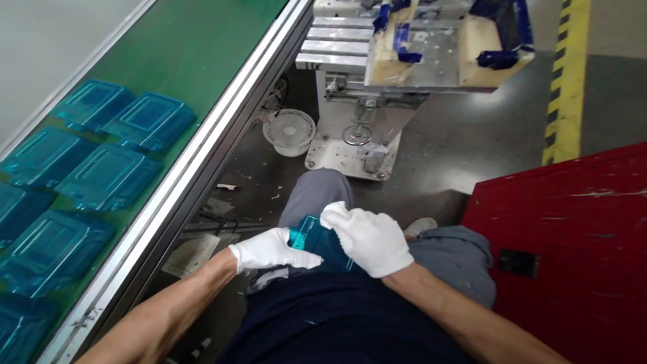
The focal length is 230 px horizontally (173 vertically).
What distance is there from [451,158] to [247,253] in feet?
4.018

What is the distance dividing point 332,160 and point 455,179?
63.5 cm

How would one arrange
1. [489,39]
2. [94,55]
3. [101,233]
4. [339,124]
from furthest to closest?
[339,124] > [94,55] > [101,233] > [489,39]

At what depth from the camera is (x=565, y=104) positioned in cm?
133.7

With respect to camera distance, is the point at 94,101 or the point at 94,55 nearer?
the point at 94,101

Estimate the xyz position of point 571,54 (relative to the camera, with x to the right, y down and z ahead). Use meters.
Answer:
(1.361, -0.948, 1.380)

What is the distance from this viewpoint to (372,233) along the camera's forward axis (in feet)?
1.097

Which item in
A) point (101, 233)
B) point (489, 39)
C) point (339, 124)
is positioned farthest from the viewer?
point (339, 124)

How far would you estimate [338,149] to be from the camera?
3.532ft

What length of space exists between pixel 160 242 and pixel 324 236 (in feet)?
0.911

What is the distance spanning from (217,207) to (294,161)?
518 millimetres

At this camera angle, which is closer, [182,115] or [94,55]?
[182,115]

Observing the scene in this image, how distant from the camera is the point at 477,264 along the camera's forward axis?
1.739 feet

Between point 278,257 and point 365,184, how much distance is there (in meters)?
0.896

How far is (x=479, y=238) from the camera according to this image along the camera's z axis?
623 mm

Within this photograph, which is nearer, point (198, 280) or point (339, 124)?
point (198, 280)

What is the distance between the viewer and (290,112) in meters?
0.998

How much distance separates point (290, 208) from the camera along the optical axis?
0.488 meters

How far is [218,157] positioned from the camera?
1.297 ft

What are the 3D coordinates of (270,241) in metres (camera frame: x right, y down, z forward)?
(-0.084, 0.122, 0.352)

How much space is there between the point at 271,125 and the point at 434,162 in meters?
0.868

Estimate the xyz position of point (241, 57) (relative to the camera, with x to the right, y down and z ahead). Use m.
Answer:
(-0.167, -0.340, 0.417)

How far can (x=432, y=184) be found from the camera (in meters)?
1.212
